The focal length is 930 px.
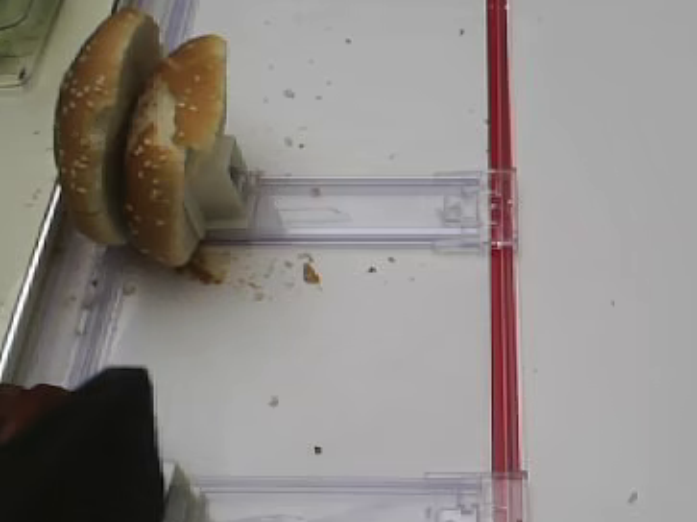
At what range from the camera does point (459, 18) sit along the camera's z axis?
0.470 meters

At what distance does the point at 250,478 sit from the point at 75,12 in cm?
27.2

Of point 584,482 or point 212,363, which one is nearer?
point 584,482

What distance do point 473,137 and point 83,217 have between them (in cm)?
17.5

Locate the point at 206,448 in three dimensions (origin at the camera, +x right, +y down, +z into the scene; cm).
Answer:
(-5.2, 6.8, 36.3)

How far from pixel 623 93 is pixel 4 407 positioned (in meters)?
0.293

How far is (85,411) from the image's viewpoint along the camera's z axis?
0.108 m

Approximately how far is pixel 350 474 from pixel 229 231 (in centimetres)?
12.2

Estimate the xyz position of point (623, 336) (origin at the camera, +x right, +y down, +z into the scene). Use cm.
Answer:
(10.9, 3.0, 36.6)

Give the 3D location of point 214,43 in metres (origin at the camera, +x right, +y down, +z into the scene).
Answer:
(-0.052, -0.084, 0.365)

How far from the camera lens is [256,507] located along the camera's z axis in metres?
0.348

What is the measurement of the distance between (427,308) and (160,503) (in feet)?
0.861

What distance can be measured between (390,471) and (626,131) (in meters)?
0.190

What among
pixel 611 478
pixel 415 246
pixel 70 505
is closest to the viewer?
pixel 70 505

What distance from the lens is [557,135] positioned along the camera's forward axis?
0.423 meters

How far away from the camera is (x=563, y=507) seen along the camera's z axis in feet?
1.098

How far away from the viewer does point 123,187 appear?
13.97 inches

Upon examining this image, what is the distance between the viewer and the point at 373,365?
37.3 cm

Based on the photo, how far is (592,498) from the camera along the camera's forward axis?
1.101ft

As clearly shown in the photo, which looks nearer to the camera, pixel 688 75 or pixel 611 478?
pixel 611 478

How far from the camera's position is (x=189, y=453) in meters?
0.362

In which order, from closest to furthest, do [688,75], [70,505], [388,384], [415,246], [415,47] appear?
1. [70,505]
2. [388,384]
3. [415,246]
4. [688,75]
5. [415,47]
